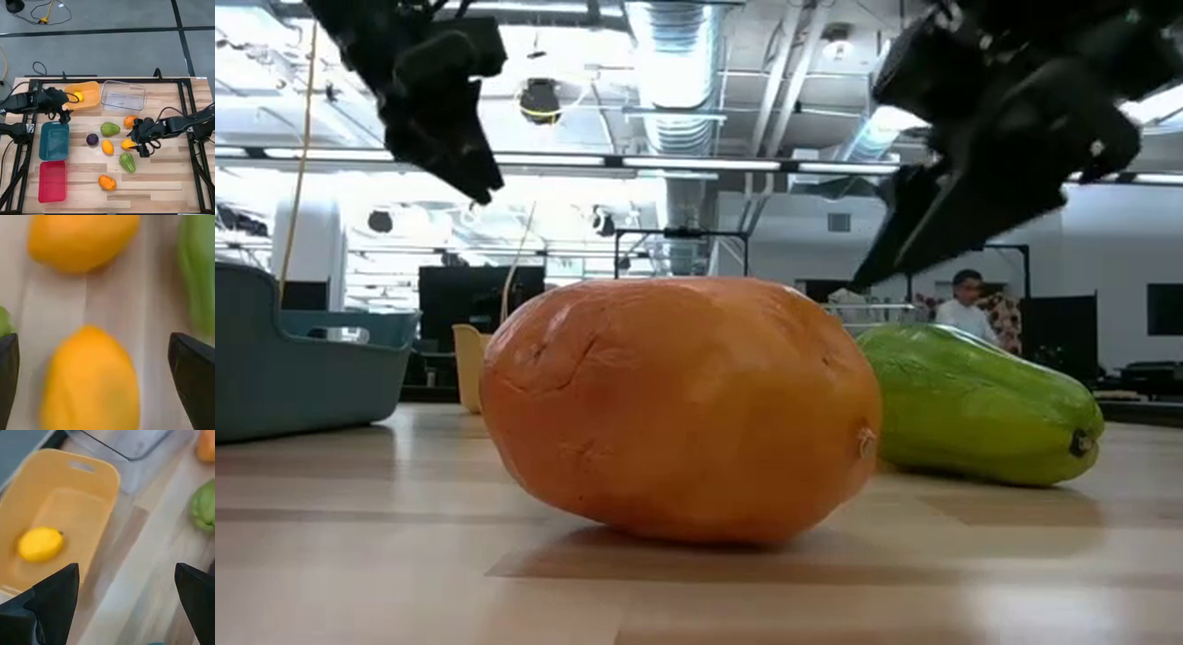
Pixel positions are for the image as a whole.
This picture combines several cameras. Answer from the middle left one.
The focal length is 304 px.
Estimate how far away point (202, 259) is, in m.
0.193
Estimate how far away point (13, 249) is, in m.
0.233
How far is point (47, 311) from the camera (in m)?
0.215
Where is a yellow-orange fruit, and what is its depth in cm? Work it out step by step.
Pixel: (90, 397)
Edges: (43, 393), (138, 393)
Apparent size = 138 - 43 = 95 px
Actual size: about 5.0 cm
Distance = focal length * actual size / apparent size = 304 * 5.0 / 95 = 16.0 cm
